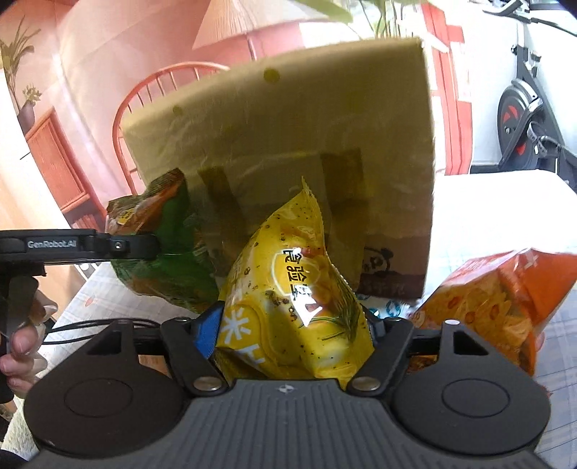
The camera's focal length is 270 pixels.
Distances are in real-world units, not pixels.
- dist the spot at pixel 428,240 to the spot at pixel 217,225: 18 cm
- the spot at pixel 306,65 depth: 14 cm
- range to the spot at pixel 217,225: 25 cm
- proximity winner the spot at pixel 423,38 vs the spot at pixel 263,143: the spot at pixel 263,143
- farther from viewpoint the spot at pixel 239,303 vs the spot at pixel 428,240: the spot at pixel 428,240
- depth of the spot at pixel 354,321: 11 cm
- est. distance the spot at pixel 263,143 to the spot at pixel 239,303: 12 cm
